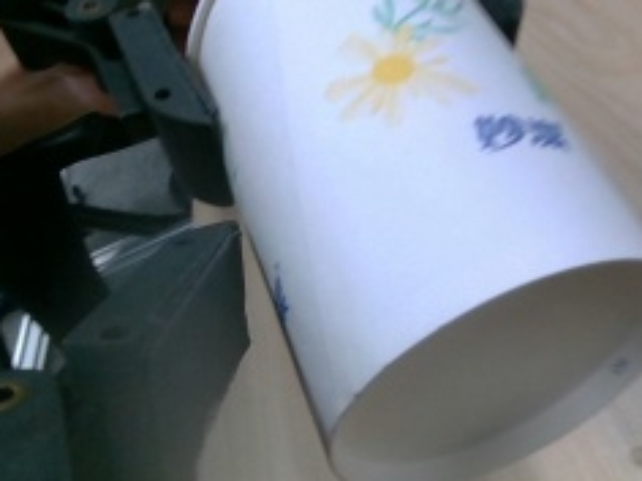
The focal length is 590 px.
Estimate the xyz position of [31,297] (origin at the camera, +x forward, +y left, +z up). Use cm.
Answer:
(53.7, 24.1, -4.7)

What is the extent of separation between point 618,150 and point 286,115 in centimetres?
22.9

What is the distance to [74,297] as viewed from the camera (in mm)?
552

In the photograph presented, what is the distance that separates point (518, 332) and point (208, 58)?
0.203 feet

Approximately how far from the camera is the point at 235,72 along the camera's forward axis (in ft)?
0.27

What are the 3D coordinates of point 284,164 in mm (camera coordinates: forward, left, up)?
(71, 4, 9)

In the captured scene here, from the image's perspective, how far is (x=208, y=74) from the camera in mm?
92

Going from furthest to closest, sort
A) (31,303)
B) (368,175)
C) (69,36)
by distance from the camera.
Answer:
(31,303) → (69,36) → (368,175)

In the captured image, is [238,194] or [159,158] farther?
[159,158]

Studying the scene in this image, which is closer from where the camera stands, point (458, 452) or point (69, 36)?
point (458, 452)

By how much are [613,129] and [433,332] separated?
25.2 centimetres

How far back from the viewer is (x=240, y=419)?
0.798 feet

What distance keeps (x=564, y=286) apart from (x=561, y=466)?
0.15 metres

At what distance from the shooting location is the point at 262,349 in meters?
0.26

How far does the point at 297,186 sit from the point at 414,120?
1.5 cm

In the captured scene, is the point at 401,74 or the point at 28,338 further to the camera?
the point at 28,338

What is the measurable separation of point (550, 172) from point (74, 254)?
0.53 meters

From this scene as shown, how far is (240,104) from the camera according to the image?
81 millimetres

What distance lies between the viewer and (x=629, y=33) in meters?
0.30

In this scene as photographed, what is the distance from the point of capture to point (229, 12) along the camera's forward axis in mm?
87

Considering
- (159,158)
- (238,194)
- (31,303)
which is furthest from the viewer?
(159,158)

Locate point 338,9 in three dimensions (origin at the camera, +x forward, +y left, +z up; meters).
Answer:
(0.075, -0.002, 0.030)

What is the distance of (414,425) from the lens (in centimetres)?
6.7
